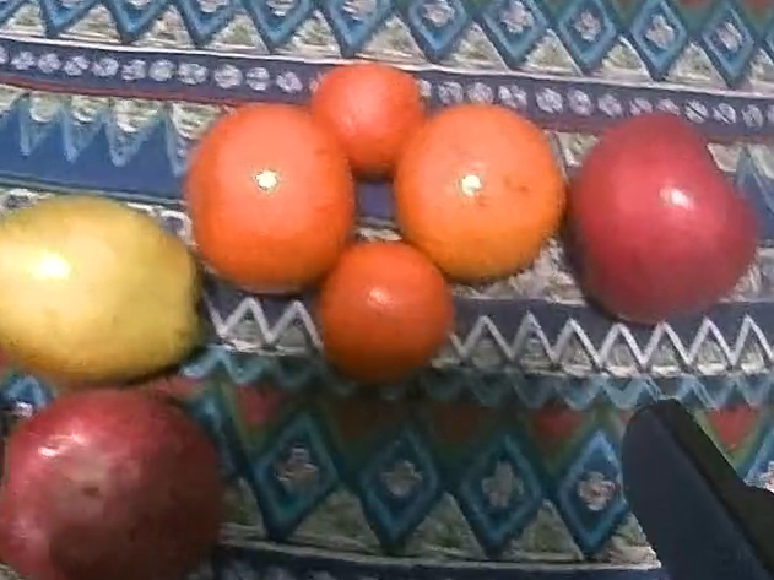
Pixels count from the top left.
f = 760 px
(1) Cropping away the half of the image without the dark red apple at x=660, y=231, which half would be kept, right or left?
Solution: right
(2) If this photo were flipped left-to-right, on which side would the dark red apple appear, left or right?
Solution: left
